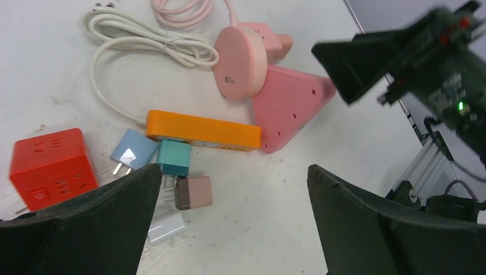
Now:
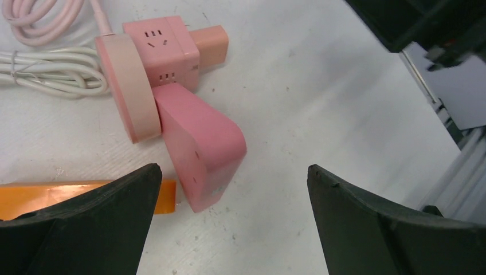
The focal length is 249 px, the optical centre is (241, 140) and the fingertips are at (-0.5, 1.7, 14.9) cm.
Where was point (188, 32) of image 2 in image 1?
[274, 34]
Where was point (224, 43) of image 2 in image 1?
[291, 45]
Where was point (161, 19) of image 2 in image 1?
[258, 24]
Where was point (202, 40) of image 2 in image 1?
[281, 40]
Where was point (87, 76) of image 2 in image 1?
[203, 53]
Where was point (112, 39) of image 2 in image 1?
[242, 28]
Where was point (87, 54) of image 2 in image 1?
[205, 39]
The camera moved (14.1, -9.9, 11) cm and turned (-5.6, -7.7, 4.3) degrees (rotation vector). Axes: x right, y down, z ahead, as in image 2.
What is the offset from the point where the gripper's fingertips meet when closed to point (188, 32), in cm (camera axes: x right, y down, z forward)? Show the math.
Same point in image 1: (274, 34)
Lens distortion: small
With the camera's turn undone = (274, 34) rotated by (5.6, 7.7, -4.3) degrees = (302, -3)
Disparity in x = 302 − 188 = 114 px
Pixels from centre = 302 − 241 = 61 px
Depth = (focal length × move right − pixels from centre × move ahead) ÷ disparity = (249 × 14.1 − 61 × 11) ÷ 114 = (3510.9 − 671) ÷ 114 = 2839.9 ÷ 114 = 24.9 cm
Right of the camera = (x − centre x) × depth ÷ focal length = (188 − 241) × 24.9 ÷ 249 = -5.3 cm
Down from the camera = (y − centre y) × depth ÷ focal length = (32 − 140) × 24.9 ÷ 249 = -10.8 cm
From the fingertips = (right, down, depth) − fingertips = (-5.3, -10.8, 24.9) − (-0.5, 1.7, 14.9) = (-4.8, -12.5, 10.0) cm
Would the fingertips close on that exact spot? no
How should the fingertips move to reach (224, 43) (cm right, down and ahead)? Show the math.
Same point in image 1: (291, 45)
Lens distortion: small
With the camera's turn undone = (291, 45) rotated by (5.6, 7.7, -4.3) degrees = (321, 7)
Disparity in x = 321 − 224 = 97 px
Pixels from centre = 321 − 241 = 80 px
Depth = (focal length × move right − pixels from centre × move ahead) ÷ disparity = (249 × 14.1 − 80 × 11) ÷ 97 = (3510.9 − 880) ÷ 97 = 2630.9 ÷ 97 = 27.1 cm
Right of the camera = (x − centre x) × depth ÷ focal length = (224 − 241) × 27.1 ÷ 249 = -1.9 cm
Down from the camera = (y − centre y) × depth ÷ focal length = (43 − 140) × 27.1 ÷ 249 = -10.6 cm
From the fingertips = (right, down, depth) − fingertips = (-1.9, -10.6, 27.1) − (-0.5, 1.7, 14.9) = (-1.4, -12.3, 12.2) cm
Would the fingertips close on that exact spot? no
